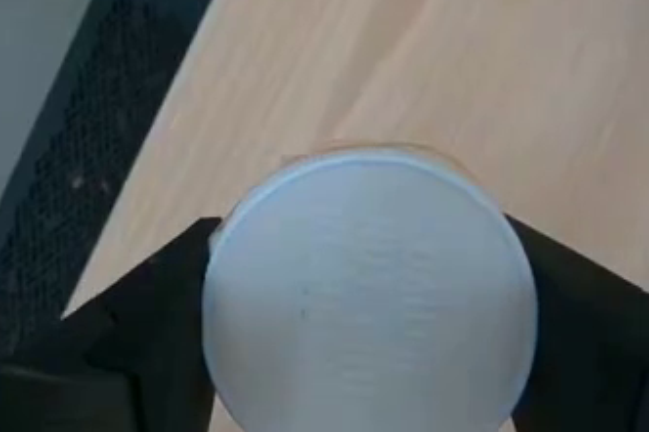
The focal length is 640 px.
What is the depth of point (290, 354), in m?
0.082
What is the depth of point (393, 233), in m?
0.081
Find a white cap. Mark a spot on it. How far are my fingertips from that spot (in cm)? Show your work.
Where the fingertips would meet: pixel (344, 248), depth ≈ 11.0 cm
White cap: pixel (366, 317), depth ≈ 8.1 cm
Forward = object depth - fingertip depth = 8.1 - 11.0 = -2.9 cm
Right of the fingertips ≈ 0.0 cm
Down from the fingertips ≈ 0.4 cm
Straight-line distance = √(forward² + right² + down²) = √((-2.9)² + 0.0² + 0.4²) = 2.9 cm
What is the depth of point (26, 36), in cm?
104.5
